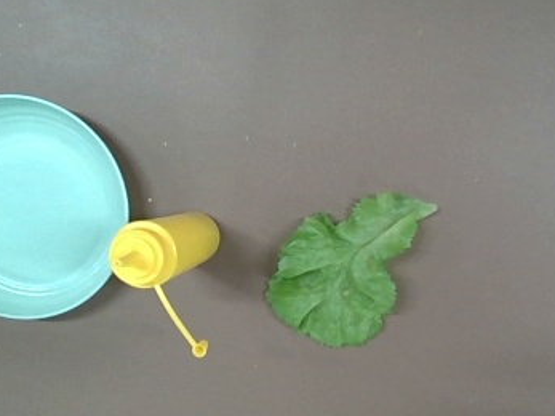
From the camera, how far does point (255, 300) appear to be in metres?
0.58

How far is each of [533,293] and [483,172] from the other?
0.12 meters

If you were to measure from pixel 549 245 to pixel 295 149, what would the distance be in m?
0.25

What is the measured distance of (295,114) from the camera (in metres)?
0.56

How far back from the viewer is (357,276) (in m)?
0.55

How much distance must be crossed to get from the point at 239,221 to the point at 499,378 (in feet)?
0.93

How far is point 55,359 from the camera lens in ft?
2.00

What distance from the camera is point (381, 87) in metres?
0.55

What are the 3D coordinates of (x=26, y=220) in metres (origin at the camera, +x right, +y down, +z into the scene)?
(-0.227, 0.012, 0.596)

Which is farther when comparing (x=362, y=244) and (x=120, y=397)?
(x=120, y=397)

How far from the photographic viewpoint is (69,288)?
58.6 centimetres

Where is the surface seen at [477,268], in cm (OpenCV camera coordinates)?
(18.2, 5.4, 54.6)

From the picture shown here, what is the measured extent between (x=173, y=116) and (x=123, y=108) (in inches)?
1.78

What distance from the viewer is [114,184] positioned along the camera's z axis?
57.4 cm

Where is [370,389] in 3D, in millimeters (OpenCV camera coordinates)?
(87, 171, 567)

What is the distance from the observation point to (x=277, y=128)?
22.20 inches

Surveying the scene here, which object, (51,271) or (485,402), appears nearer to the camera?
(485,402)

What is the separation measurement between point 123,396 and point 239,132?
0.27 meters

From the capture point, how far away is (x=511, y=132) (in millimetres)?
534

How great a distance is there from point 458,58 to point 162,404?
421mm

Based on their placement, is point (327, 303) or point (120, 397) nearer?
point (327, 303)
